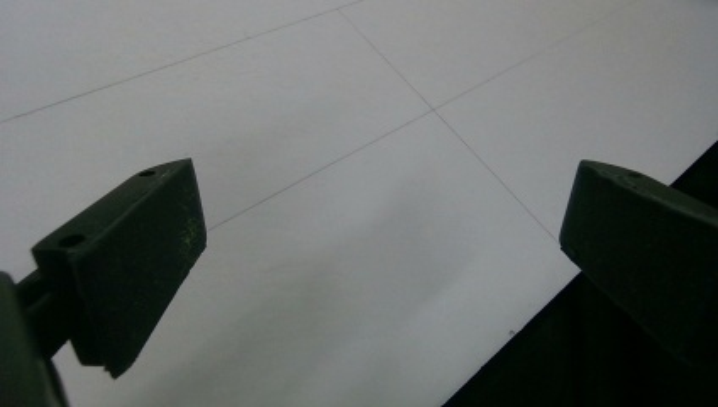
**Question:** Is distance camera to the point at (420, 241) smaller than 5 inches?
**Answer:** No

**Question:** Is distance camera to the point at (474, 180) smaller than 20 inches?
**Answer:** Yes

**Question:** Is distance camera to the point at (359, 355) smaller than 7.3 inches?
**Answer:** Yes

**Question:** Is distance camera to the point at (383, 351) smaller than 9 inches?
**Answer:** Yes

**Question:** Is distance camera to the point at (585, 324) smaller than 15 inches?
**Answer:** Yes

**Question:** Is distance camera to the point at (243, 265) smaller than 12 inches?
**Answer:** Yes

